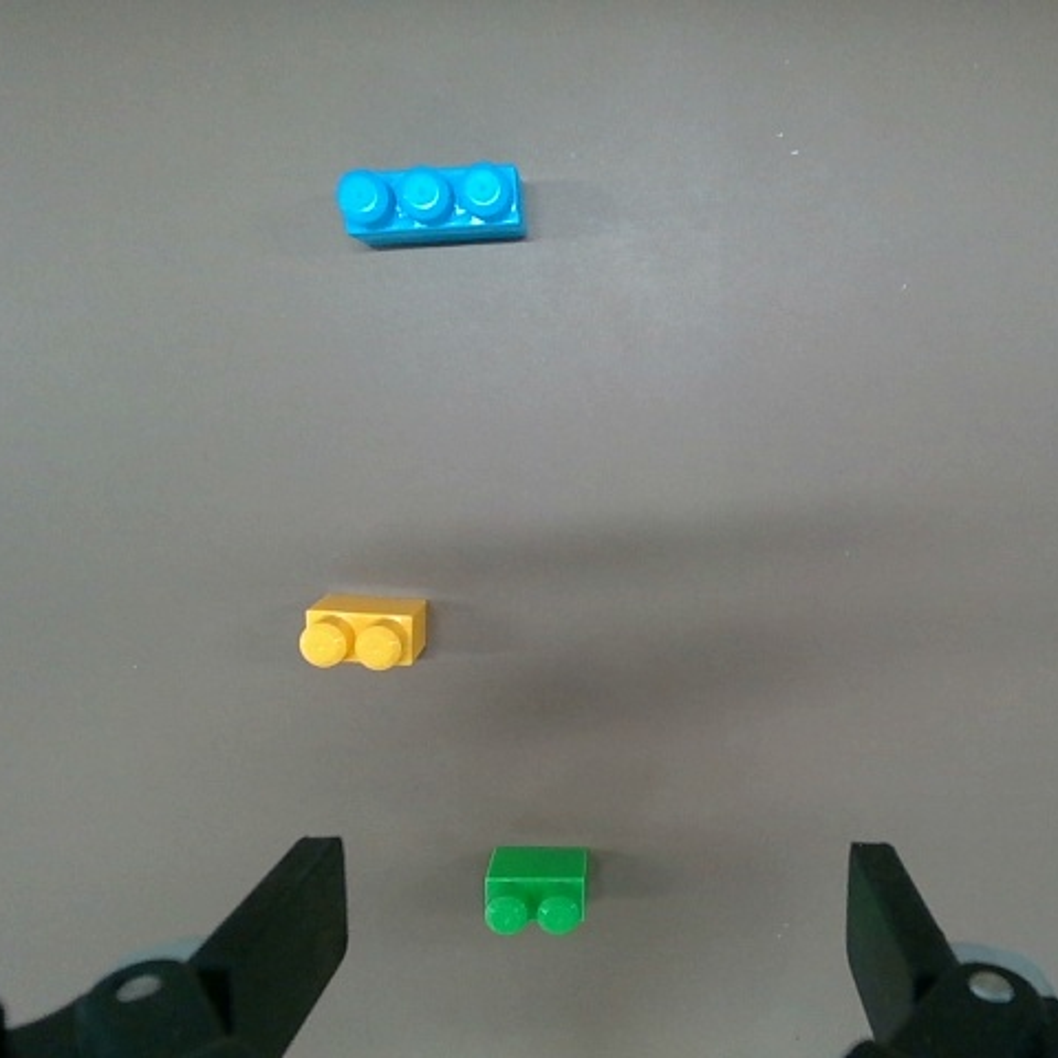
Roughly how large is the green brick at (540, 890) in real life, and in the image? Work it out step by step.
Real size ≈ 6.2 cm
Edges: (486, 890), (585, 890)
Size in the image = 585 − 486 = 99 px
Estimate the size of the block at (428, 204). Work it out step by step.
Real size ≈ 9.6 cm
Edges: (341, 211), (521, 198)
Size in the image = √((521 − 341)² + (211 − 198)²) = 180 px
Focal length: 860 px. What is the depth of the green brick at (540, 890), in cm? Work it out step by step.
Distance from the camera = focal length × real size ÷ size in the image = 860 × 6.2 ÷ 99 = 53.9 cm
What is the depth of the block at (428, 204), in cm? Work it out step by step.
Distance from the camera = focal length × real size ÷ size in the image = 860 × 9.6 ÷ 180 = 45.9 cm
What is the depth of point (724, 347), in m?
0.516
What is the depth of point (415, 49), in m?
0.477
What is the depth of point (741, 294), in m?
0.510
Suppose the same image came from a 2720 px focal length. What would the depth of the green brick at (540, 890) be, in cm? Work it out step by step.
Distance from the camera = focal length × real size ÷ size in the image = 2720 × 6.2 ÷ 99 = 170.3 cm
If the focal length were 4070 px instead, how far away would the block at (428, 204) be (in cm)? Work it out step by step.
Distance from the camera = focal length × real size ÷ size in the image = 4070 × 9.6 ÷ 180 = 217.1 cm
